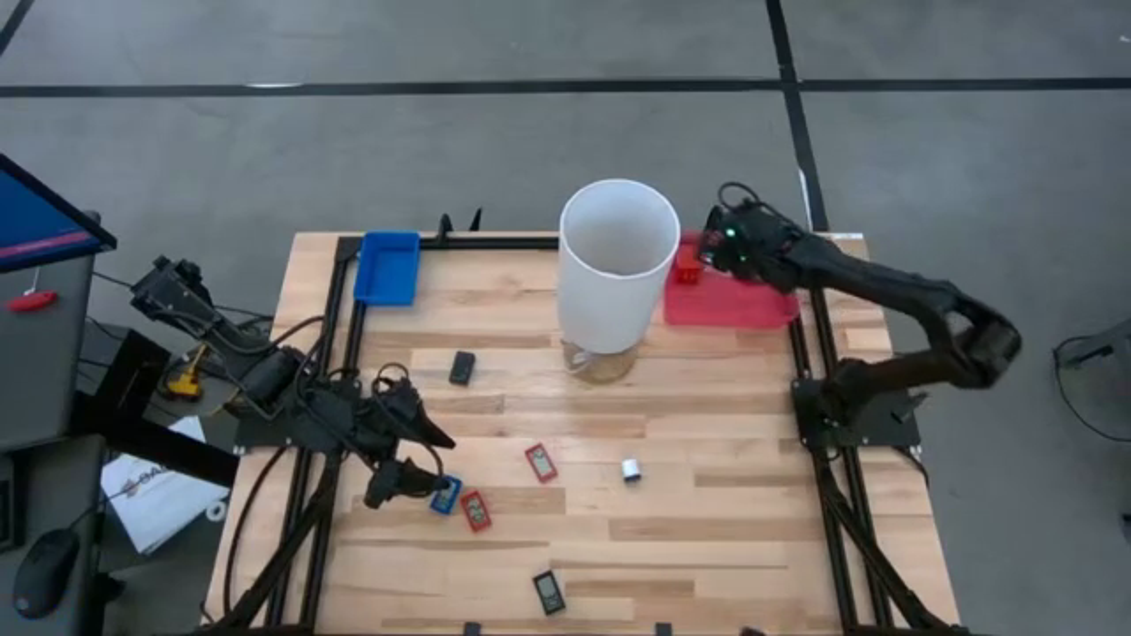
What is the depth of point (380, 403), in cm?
69.7
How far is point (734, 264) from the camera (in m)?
0.971
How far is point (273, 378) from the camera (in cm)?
65.5
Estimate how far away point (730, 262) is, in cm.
97.7
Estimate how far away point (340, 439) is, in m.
0.681
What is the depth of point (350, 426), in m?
0.677
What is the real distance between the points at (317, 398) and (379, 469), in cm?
11.2
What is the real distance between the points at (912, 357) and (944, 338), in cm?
12.1
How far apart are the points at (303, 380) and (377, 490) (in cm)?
15.4
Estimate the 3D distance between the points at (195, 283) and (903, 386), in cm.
98.8
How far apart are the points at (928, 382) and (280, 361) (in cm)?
83.0
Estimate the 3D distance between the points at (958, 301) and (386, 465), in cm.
70.8
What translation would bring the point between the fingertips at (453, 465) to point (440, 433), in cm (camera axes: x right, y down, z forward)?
-2.1, -3.9, 1.9
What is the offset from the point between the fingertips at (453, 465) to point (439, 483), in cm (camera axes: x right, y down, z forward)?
-0.8, 1.0, -4.7
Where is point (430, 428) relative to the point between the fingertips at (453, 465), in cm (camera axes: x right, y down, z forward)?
-3.5, -4.6, 1.6
